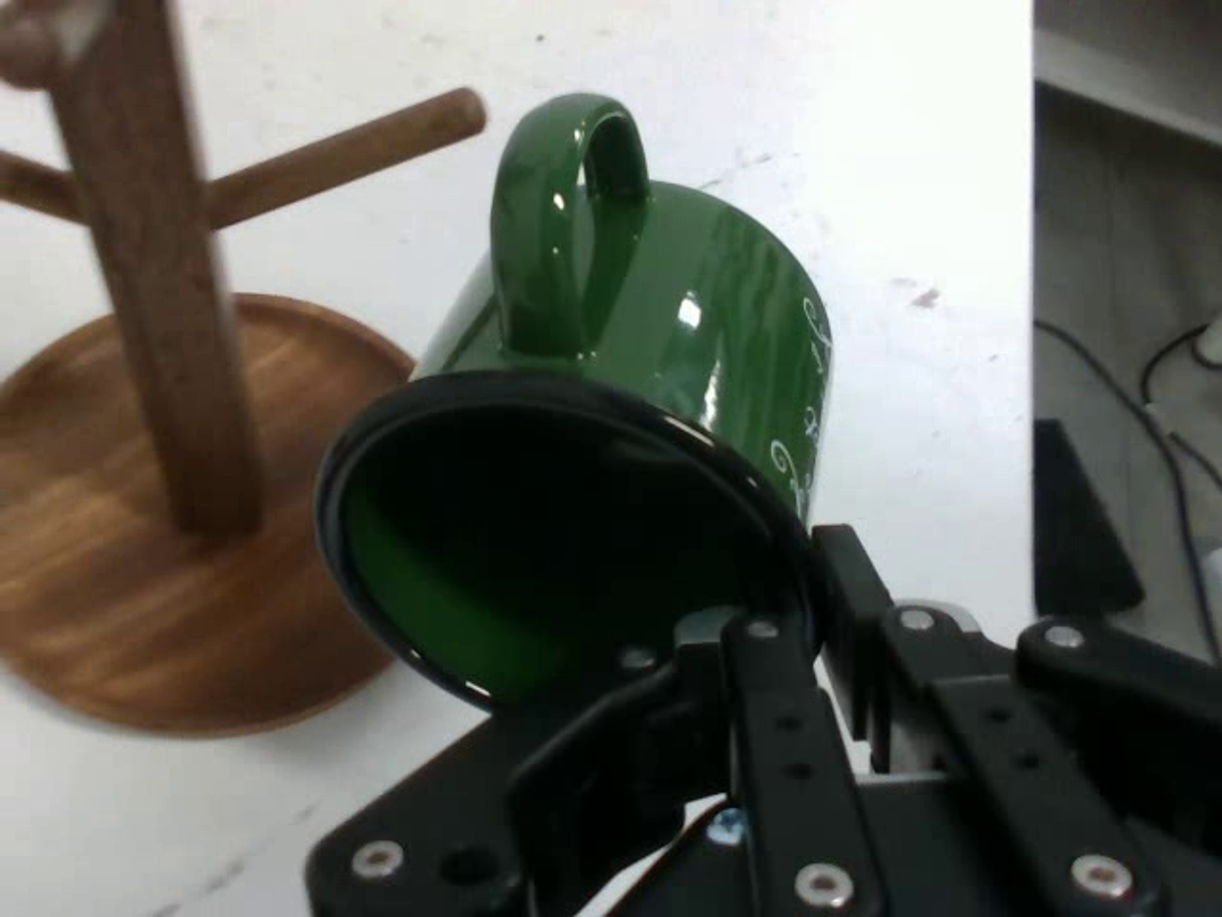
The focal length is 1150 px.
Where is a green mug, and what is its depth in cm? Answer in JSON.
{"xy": [621, 405], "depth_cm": 16.0}
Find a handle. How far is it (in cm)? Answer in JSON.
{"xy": [531, 333], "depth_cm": 16.2}
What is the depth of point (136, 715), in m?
0.307
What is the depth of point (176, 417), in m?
0.283
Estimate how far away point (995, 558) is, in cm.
40.1
